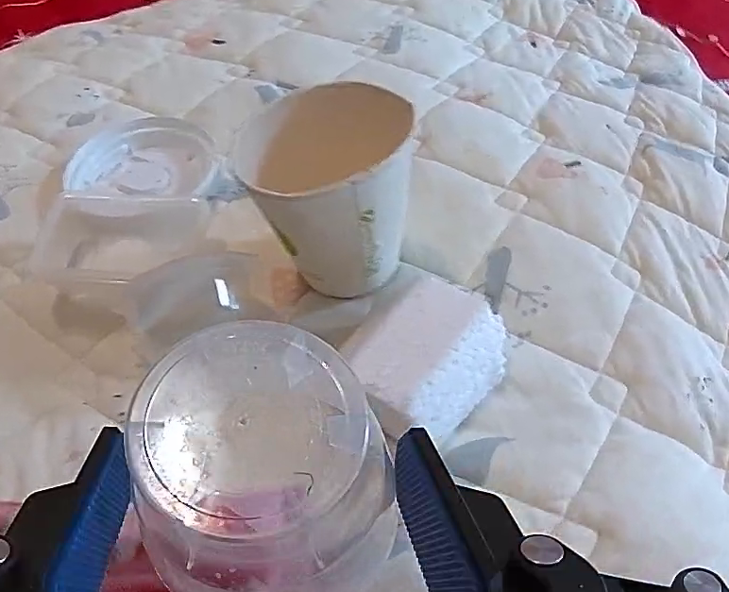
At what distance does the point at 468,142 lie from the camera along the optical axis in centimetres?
36.1

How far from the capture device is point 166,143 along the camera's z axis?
0.360 m

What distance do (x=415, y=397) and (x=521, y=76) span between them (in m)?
0.317

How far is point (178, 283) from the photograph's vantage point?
250 millimetres

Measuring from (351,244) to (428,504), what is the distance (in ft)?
0.520

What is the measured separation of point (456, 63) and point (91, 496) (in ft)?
1.388

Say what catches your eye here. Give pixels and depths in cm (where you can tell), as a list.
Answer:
- tilted paper cup (337,191): 21.3 cm
- clear plastic cup (257,474)

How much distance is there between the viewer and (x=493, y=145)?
36.1 centimetres

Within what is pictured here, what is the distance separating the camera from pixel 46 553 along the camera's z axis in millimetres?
70

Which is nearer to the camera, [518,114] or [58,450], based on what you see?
[58,450]

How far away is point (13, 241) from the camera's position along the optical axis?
29.7 centimetres

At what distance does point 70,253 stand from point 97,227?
0.078 ft

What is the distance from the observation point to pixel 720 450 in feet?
0.733

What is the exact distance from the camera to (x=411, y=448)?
0.113 meters

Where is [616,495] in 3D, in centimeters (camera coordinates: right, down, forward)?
(9.9, 7.4, 20.0)

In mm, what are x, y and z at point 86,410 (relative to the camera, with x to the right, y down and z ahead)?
(-126, 53, 241)

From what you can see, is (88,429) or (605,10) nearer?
(88,429)

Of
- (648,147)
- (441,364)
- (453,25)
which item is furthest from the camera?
(453,25)
